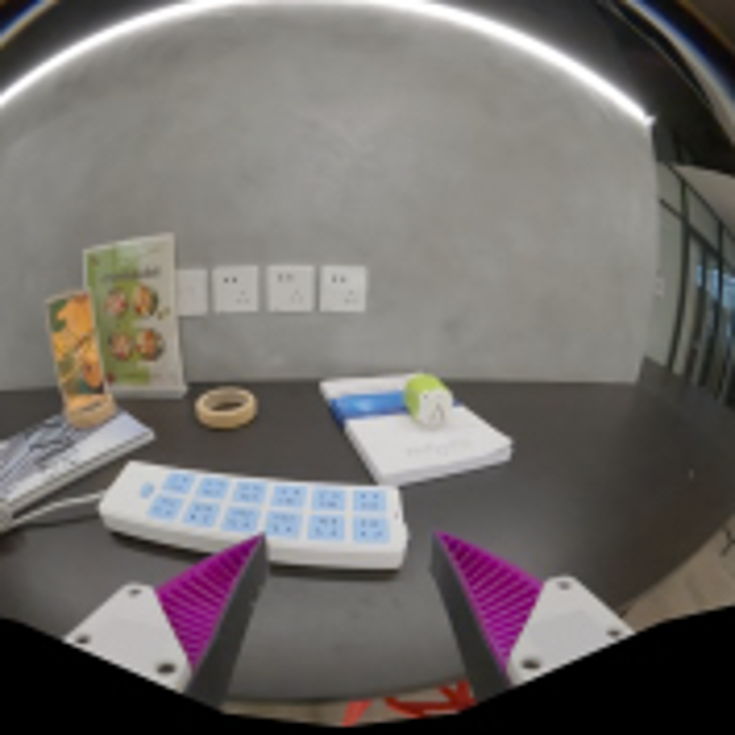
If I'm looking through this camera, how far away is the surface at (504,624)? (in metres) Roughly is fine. About 0.08 m from the camera.
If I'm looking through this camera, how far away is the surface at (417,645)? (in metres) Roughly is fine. About 0.23 m from the camera.
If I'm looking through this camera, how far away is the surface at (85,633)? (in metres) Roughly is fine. About 0.05 m from the camera.
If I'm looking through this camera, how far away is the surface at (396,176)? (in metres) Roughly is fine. About 0.63 m from the camera.
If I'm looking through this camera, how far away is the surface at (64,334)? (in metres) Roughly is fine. About 0.42 m from the camera.
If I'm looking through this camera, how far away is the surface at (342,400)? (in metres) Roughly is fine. About 0.61 m from the camera.
